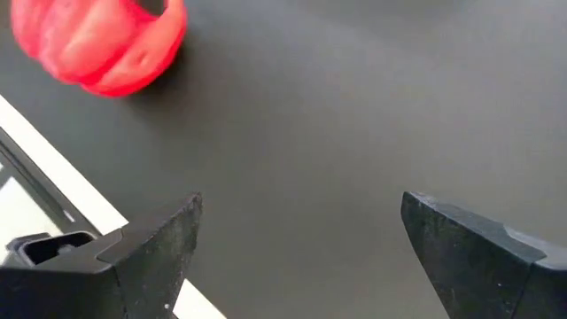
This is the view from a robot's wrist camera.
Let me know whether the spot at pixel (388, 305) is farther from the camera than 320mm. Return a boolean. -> False
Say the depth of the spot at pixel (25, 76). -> 25cm.
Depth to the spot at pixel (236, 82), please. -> 22cm.
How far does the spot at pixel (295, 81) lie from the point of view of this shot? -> 21cm.
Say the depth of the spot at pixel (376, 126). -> 19cm.
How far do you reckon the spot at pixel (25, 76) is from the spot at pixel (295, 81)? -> 24cm.
